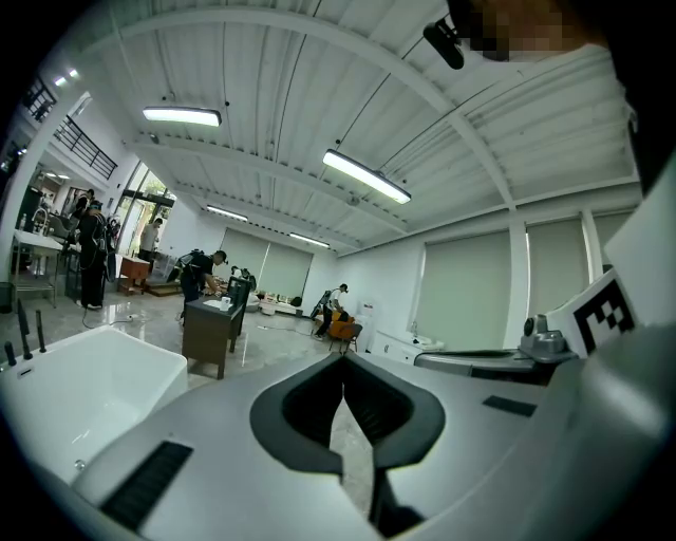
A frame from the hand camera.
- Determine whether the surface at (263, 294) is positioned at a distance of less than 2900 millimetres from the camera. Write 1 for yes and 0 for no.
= 0
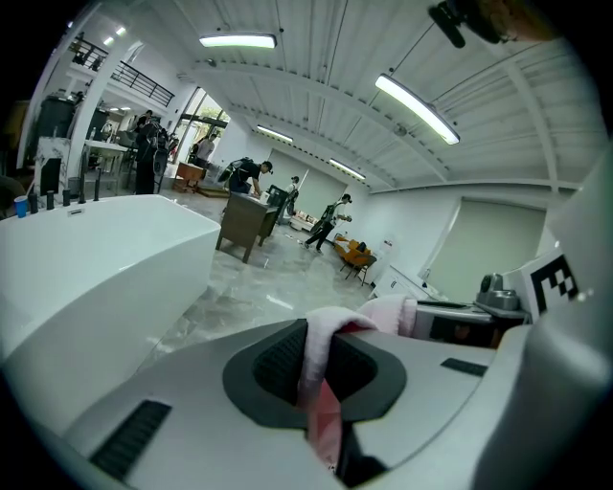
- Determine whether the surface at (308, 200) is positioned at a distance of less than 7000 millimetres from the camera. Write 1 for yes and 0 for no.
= 1
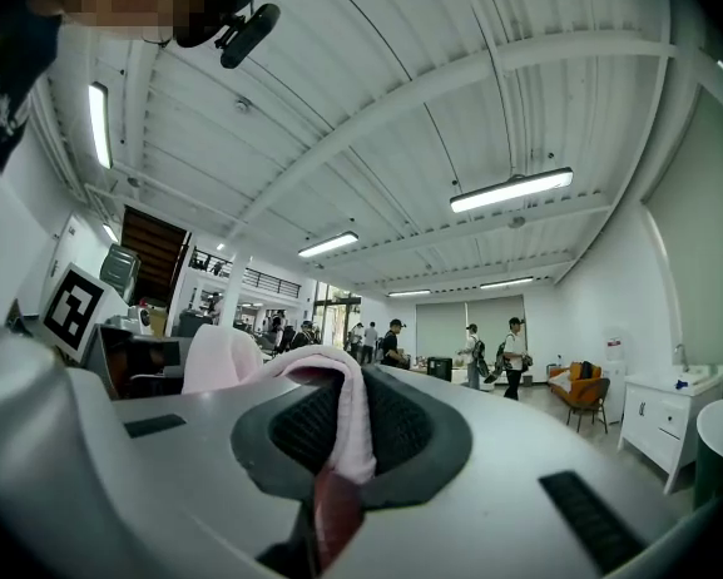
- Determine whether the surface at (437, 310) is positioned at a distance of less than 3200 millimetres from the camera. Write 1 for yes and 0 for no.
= 0
